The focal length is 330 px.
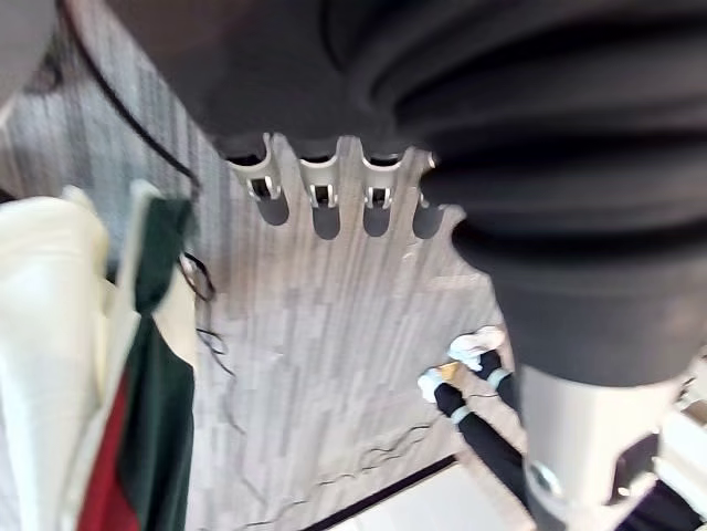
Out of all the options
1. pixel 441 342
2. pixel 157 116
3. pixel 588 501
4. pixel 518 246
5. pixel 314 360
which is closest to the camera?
pixel 518 246

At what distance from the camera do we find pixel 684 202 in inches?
2.22

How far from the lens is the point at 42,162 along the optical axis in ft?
1.749

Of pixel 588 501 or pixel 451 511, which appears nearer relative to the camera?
pixel 588 501

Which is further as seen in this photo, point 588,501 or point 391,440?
point 391,440

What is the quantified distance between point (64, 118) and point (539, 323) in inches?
28.13

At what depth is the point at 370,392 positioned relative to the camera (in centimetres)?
119.7

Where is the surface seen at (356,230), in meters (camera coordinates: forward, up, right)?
(0.801, 0.110, -0.016)

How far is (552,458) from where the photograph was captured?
98mm

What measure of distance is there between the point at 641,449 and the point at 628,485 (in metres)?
0.024

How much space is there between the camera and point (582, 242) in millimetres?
67

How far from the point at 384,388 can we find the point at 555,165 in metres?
1.260

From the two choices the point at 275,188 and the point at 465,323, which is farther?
the point at 465,323

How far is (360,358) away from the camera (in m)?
1.059

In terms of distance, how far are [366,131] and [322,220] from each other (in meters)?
0.123

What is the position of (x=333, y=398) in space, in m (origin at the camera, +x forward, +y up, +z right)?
(1.098, -0.401, -0.098)

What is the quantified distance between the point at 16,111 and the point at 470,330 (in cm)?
135.2

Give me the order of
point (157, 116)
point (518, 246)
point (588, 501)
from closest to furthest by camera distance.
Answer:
point (518, 246) < point (588, 501) < point (157, 116)

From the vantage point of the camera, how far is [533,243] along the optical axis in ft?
0.222

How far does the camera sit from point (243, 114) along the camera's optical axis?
3.08 inches

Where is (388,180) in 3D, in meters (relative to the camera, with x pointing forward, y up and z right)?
(0.164, 0.047, 0.012)

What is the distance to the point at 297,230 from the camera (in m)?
0.735

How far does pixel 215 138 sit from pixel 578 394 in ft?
0.366
